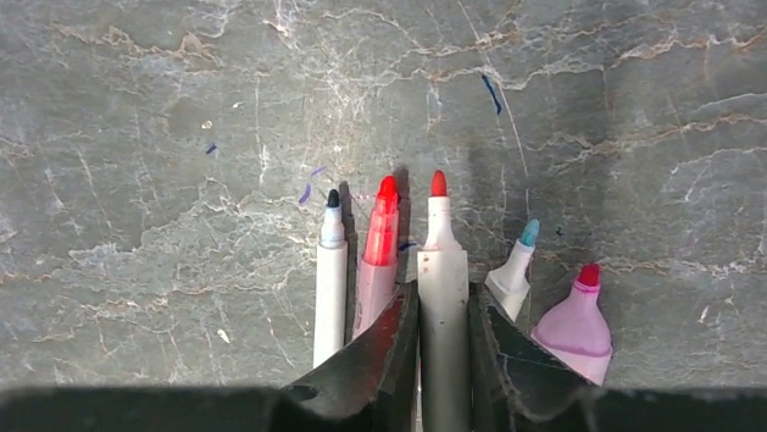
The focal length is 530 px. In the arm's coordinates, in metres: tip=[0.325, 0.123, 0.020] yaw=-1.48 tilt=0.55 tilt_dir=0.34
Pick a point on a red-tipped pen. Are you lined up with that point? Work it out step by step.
Red-tipped pen: pixel (439, 269)
Where the gripper would land: (445, 292)
Gap right in the image ~ 0.001 m
Gap up in the image ~ 0.016 m
Image right, in the arm's axes = (cos(yaw), sin(yaw)) = (cos(-1.48), sin(-1.48)) = (0.091, -0.996)
Image up, in the arm's axes = (-sin(yaw), cos(yaw)) = (0.996, 0.091)
Move = gap right * image right + gap up * image up = 0.001 * (0.091, -0.996) + 0.016 * (0.996, 0.091) = (0.016, 0.000) m
Goal = tip + move = (0.325, 0.123) + (0.016, 0.000) = (0.341, 0.123) m
Length of the move = sqrt(0.016**2 + 0.000**2) = 0.016 m
Lined up (within 0.02 m)? 0.016 < 0.02, so yes
